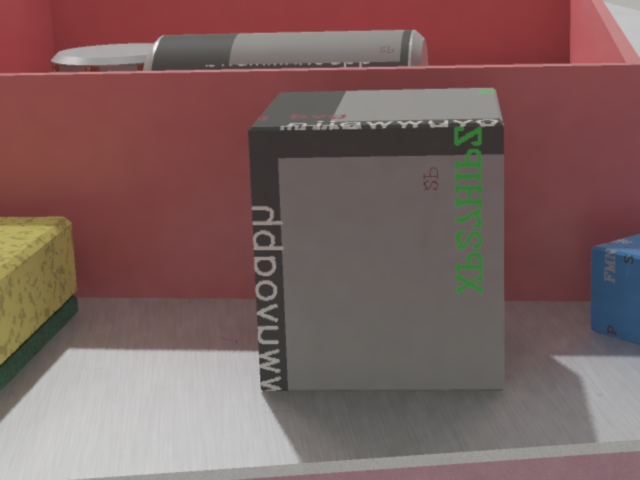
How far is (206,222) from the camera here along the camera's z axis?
0.451m

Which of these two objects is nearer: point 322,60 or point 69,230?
point 69,230

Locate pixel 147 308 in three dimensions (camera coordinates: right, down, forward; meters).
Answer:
(-0.056, 0.022, 0.449)

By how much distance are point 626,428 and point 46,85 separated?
8.65 inches

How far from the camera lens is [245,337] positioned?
16.36 inches

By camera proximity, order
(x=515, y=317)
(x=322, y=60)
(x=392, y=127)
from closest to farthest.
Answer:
(x=392, y=127), (x=515, y=317), (x=322, y=60)

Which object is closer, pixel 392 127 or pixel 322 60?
pixel 392 127

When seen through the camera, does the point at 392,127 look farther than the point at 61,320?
No

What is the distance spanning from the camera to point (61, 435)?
13.55 inches

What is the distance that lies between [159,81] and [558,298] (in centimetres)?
14.5

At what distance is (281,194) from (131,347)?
0.275ft

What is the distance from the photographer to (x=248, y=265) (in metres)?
0.453

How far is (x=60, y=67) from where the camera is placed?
842 mm

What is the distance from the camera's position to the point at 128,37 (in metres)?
1.050

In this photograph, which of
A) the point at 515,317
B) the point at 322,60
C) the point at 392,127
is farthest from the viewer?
the point at 322,60

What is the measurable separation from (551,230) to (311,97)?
9.1 centimetres

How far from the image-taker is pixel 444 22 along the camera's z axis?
1.013 meters

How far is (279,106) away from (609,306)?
0.112m

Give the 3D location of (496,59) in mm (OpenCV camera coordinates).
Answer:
(130, -132, 1014)

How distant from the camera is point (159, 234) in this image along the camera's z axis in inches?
17.89

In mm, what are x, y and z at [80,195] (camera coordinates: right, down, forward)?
(-79, -15, 455)

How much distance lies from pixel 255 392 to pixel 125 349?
0.057m

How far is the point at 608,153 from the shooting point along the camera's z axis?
0.427 meters
